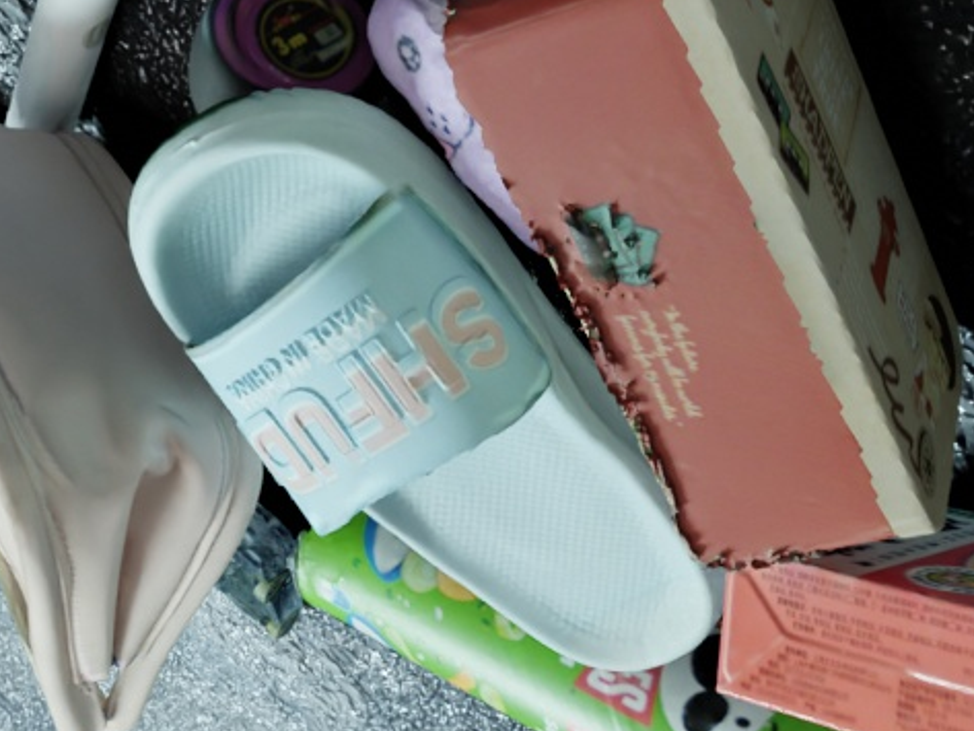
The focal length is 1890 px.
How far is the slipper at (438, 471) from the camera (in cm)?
57.8
